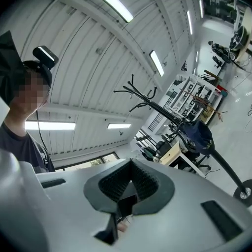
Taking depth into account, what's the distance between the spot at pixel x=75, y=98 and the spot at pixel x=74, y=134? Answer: 121 cm
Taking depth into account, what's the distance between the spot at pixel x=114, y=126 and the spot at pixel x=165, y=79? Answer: 347 cm
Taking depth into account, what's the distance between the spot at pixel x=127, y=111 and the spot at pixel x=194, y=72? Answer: 677 cm
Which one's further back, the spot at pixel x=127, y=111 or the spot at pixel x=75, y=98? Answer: the spot at pixel x=127, y=111
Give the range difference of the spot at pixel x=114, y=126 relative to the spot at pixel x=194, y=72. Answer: -124 cm
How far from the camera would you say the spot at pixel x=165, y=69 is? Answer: 263 cm
